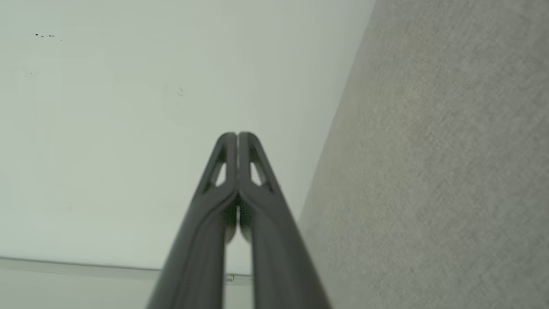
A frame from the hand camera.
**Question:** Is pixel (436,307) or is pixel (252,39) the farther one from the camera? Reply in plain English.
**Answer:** Pixel (252,39) is deeper.

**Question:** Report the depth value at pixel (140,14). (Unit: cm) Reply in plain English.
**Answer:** That's 53.6 centimetres.

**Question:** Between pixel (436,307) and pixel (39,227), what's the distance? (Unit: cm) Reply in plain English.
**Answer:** Straight line: 99.4 centimetres.

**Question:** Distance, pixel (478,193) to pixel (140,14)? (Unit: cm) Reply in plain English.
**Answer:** About 54.8 centimetres, straight-line.

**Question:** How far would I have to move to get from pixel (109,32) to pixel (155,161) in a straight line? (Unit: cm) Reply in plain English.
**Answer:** They're about 30.9 centimetres apart.

